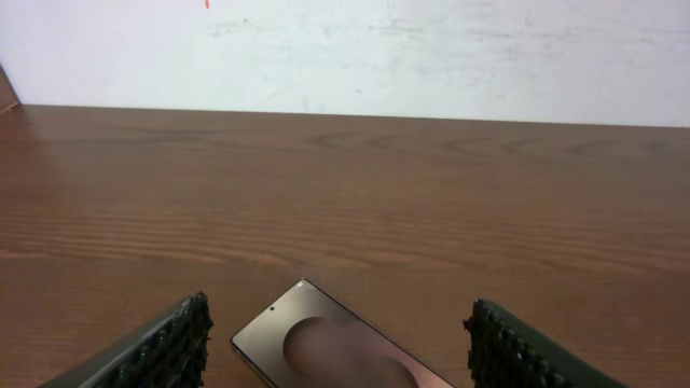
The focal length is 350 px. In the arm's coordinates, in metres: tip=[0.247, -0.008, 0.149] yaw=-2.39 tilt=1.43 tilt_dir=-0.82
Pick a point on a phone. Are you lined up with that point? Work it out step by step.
Phone: at (307, 345)
Spot straight below the gripper: below the picture
Error right in the picture: about -0.023 m
Error up in the picture: about 0.084 m
Picture right, in the arm's axes = (cos(yaw), sin(yaw)) = (cos(-2.39), sin(-2.39)) = (-0.731, -0.683)
Picture up, in the arm's axes = (-sin(yaw), cos(yaw)) = (0.683, -0.731)
Move = error right * picture right + error up * picture up = -0.023 * (-0.731, -0.683) + 0.084 * (0.683, -0.731) = (0.074, -0.046) m
Target = tip + move = (0.247, -0.008) + (0.074, -0.046) = (0.321, -0.054) m
Length of the move = sqrt(0.074^2 + (-0.046)^2) = 0.087 m
Lined up (within 0.02 m)? 0.087 >= 0.02, so no
